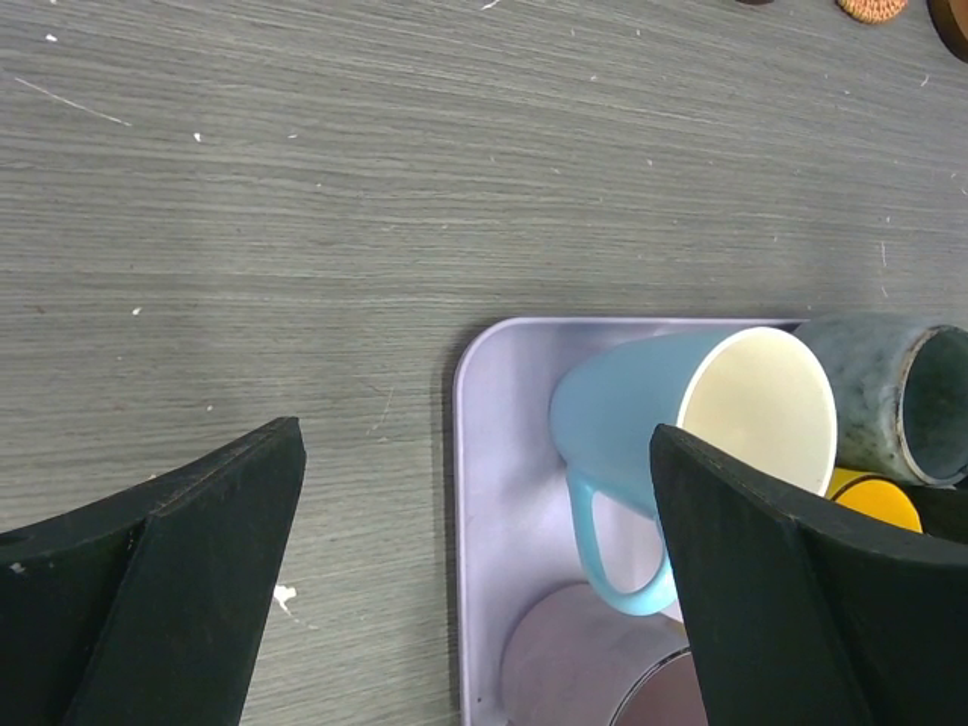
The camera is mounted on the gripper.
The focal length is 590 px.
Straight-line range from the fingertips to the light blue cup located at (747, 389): 15 cm.
